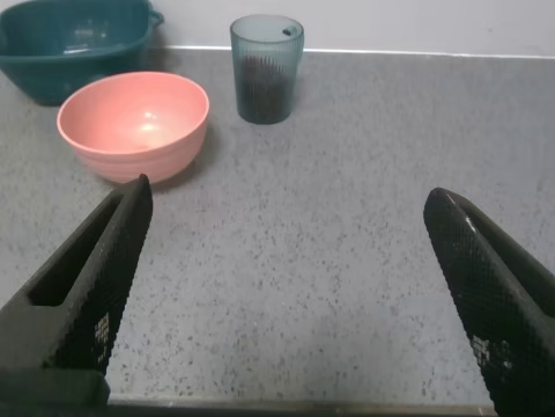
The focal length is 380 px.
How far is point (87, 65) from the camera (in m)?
0.441
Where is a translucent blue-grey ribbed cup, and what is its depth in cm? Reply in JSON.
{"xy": [278, 52], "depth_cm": 40.9}
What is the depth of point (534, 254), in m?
0.341
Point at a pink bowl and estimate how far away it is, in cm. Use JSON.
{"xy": [132, 121], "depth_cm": 43.8}
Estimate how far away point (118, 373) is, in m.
0.264
